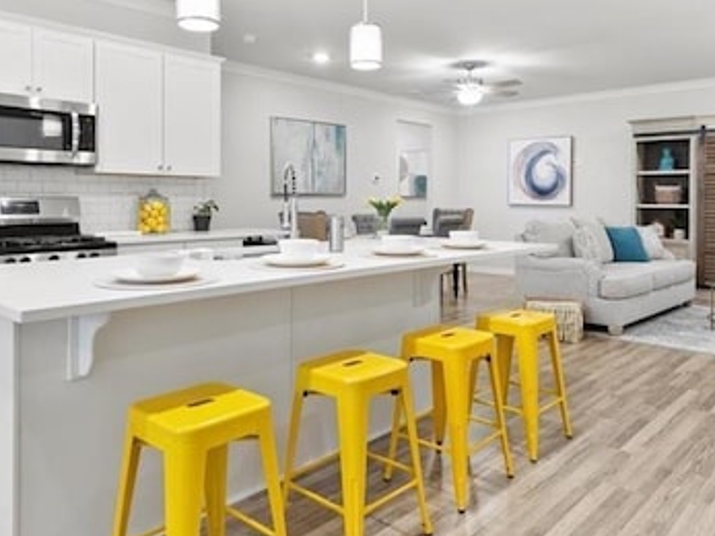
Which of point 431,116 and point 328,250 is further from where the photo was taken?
point 431,116

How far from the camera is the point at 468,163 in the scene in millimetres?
9720

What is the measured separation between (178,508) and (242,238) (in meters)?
3.52

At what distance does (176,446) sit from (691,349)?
4336 mm

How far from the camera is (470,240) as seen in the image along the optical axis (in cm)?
304

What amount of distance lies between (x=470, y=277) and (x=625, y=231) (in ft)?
9.93

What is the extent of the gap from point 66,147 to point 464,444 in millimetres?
3251

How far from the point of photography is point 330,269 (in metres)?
2.21

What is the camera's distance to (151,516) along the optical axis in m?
2.21

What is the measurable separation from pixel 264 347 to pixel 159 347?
0.46m

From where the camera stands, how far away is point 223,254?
2.78 metres

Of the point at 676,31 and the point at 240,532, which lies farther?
the point at 676,31

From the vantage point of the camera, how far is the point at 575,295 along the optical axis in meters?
5.31

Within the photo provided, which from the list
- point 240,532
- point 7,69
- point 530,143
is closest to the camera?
point 240,532

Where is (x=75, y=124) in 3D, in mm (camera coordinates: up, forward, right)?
(976, 4080, -1898)

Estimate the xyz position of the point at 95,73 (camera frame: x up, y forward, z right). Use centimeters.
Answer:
(135, 414, -181)

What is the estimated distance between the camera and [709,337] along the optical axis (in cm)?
509

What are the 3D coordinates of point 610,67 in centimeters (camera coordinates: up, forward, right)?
(226, 656, 285)

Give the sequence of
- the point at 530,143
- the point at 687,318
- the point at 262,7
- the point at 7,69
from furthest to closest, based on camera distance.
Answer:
the point at 530,143
the point at 687,318
the point at 262,7
the point at 7,69

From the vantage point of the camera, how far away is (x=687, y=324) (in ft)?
18.3

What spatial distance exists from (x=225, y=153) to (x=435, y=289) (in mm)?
4048

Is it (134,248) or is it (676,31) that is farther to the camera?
(676,31)

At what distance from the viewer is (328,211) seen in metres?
7.77
